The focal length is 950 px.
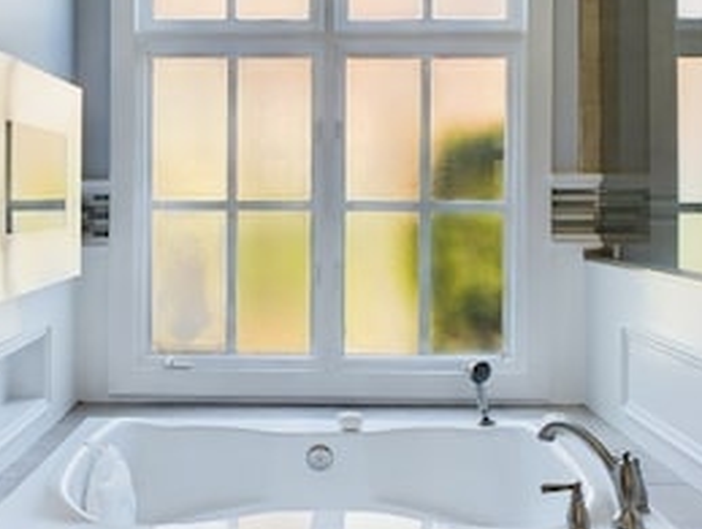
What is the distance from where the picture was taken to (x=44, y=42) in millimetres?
2643

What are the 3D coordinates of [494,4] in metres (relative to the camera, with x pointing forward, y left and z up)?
(3.11, -0.47, 0.86)

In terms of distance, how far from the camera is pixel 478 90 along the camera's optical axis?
10.3 ft

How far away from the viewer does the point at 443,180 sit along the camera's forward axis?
10.3 ft

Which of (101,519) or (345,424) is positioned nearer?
(101,519)

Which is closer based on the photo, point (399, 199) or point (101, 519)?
point (101, 519)

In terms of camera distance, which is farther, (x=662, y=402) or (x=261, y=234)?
(x=261, y=234)

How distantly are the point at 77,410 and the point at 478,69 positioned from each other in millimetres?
1700

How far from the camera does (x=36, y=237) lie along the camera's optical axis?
214 centimetres

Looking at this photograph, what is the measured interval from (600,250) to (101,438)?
163 centimetres

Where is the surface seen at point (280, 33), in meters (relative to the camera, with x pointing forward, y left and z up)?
(3.07, 0.23, 0.76)

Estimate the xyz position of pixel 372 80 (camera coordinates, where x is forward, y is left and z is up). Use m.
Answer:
(3.11, -0.07, 0.61)

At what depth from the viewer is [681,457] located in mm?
2447

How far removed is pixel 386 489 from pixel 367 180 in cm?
98

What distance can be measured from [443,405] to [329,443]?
0.51 meters

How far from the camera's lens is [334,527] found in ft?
6.29

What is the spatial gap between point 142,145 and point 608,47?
5.04 feet

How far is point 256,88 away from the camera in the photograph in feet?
10.2

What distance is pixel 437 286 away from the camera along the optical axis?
318cm

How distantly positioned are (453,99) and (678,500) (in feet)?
4.69

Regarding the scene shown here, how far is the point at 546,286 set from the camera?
3.13 m
